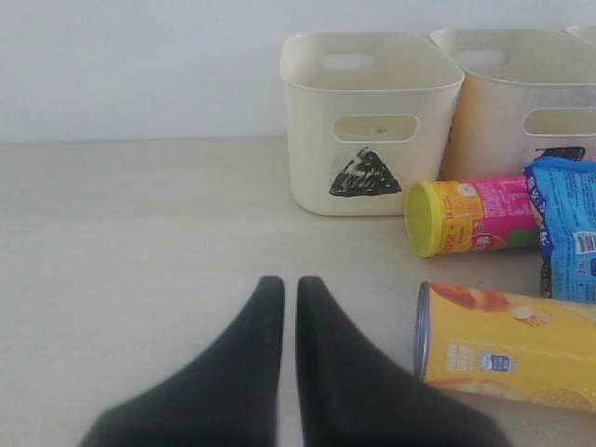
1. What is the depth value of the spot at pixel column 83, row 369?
332 mm from the camera.
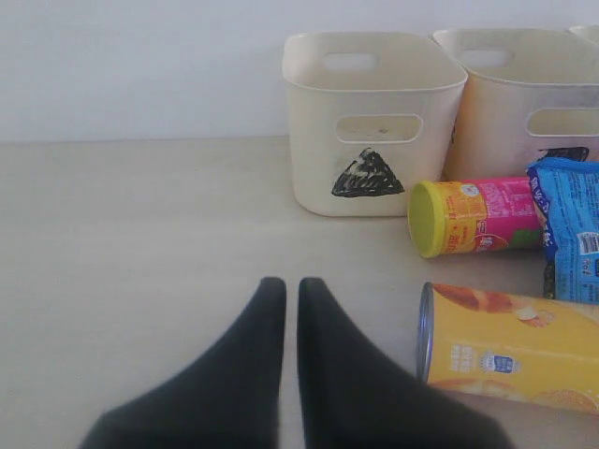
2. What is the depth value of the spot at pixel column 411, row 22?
616 mm from the camera.
